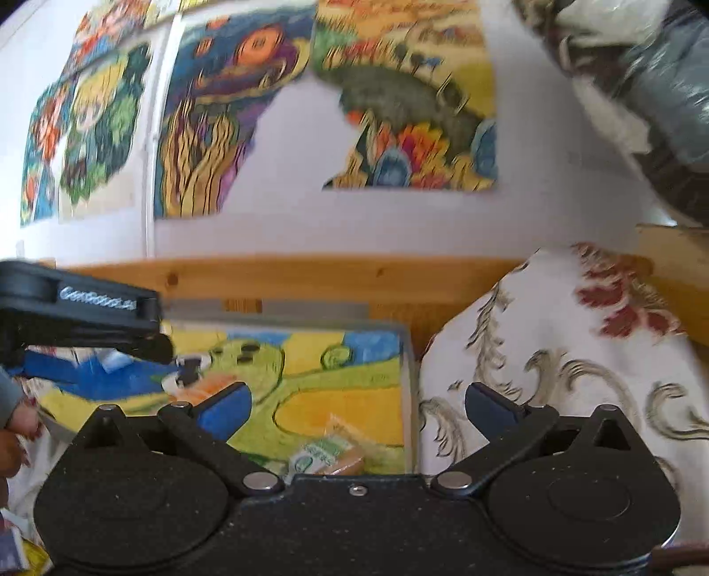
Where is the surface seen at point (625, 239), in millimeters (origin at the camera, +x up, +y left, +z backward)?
(108, -434, -402)

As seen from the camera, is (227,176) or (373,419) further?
(227,176)

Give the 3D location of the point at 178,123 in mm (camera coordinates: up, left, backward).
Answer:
(301, 298, -429)

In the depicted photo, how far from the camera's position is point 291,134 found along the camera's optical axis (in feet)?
1.398

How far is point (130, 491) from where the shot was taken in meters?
0.043

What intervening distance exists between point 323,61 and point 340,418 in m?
0.478

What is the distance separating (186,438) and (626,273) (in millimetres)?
324

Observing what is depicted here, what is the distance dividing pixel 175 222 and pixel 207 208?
2.58 inches

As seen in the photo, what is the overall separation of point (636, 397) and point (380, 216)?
0.377 meters

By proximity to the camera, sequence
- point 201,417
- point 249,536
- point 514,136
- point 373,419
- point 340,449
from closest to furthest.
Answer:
point 249,536
point 201,417
point 340,449
point 373,419
point 514,136

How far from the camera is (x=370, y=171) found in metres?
0.430

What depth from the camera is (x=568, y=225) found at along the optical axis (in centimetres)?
41.6

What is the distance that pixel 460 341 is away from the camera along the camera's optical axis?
0.288 m

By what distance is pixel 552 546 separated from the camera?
0.034m

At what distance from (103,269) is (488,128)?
63.3 centimetres

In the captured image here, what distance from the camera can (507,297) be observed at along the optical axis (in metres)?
0.282

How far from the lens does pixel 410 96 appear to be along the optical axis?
1.305ft

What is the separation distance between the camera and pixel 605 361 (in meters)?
0.165

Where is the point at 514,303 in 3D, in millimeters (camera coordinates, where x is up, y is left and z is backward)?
(2, -138, -271)

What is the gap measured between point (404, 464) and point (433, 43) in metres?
0.534

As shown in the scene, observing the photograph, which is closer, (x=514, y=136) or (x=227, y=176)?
(x=514, y=136)

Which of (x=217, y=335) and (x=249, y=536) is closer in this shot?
(x=249, y=536)

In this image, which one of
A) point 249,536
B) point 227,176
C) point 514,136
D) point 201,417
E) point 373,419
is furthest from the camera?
point 227,176
